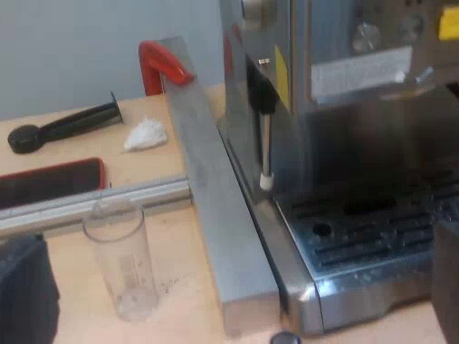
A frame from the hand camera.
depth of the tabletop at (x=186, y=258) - 0.57 m
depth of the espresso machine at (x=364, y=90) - 0.37 m
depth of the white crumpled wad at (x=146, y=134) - 0.73 m
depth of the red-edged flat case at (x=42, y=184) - 0.67 m
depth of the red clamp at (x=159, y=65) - 0.80 m
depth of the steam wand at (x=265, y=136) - 0.50 m
